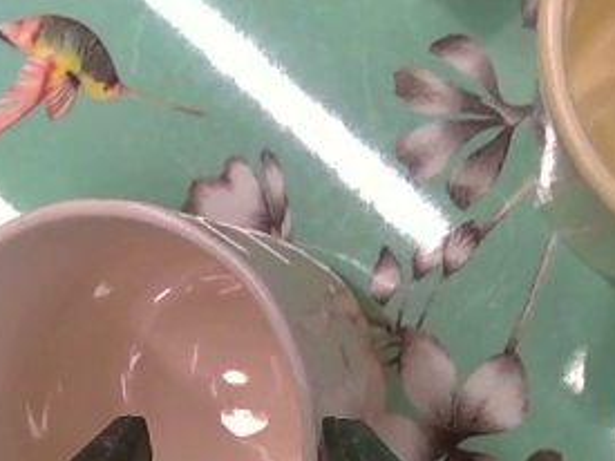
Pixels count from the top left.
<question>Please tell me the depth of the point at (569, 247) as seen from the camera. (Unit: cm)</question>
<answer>22.7 centimetres</answer>
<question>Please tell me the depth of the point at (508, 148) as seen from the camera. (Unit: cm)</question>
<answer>23.4 centimetres</answer>
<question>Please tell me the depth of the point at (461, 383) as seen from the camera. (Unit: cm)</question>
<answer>23.1 centimetres</answer>
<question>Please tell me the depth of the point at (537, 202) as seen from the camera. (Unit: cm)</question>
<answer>23.1 centimetres</answer>
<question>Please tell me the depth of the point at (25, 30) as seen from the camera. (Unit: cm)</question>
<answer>27.1 centimetres</answer>
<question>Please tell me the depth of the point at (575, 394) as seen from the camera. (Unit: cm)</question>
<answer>22.5 centimetres</answer>
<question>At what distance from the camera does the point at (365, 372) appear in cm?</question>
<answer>21.7 centimetres</answer>
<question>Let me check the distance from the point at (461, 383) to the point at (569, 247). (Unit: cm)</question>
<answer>4.4 centimetres</answer>
